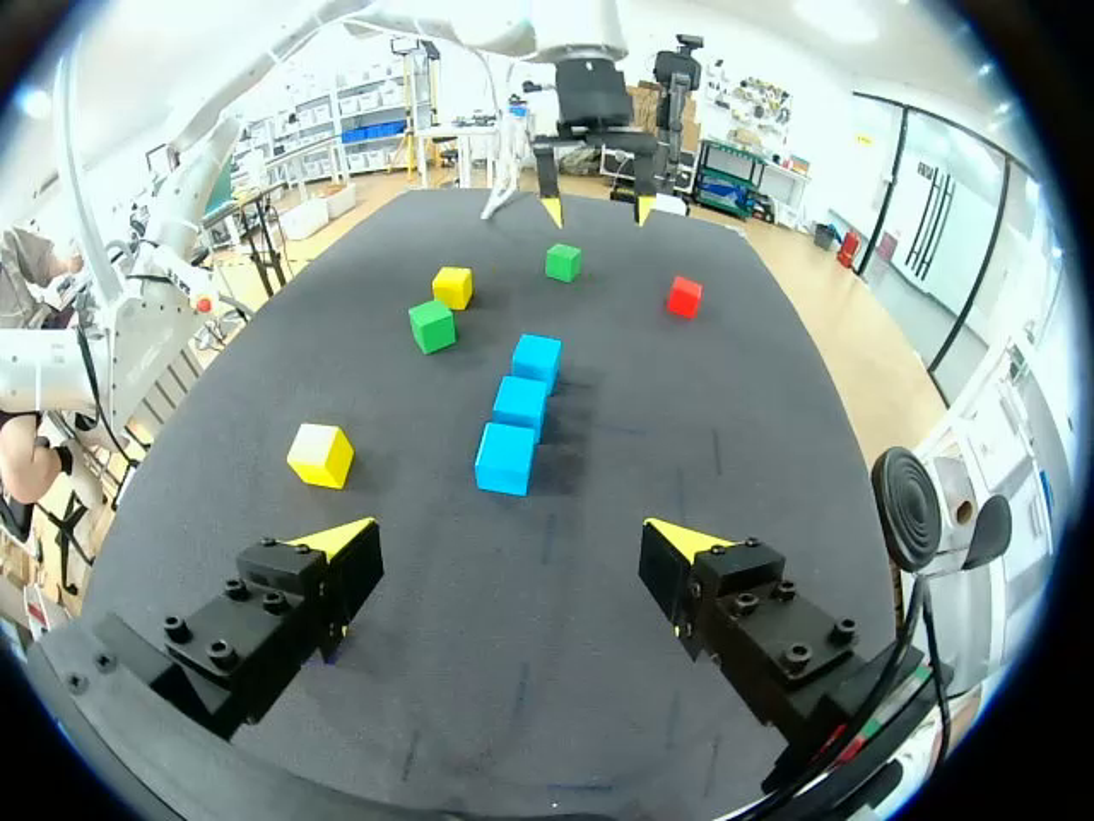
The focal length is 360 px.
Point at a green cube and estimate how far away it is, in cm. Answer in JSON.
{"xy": [431, 317], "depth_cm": 28.2}
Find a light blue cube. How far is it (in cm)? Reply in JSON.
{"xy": [506, 448], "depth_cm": 20.1}
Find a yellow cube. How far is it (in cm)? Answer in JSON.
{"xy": [320, 454], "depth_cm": 19.1}
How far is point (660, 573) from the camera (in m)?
0.090
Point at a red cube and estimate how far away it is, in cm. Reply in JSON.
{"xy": [686, 295], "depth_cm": 33.0}
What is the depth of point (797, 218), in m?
3.105
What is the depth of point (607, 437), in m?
0.244
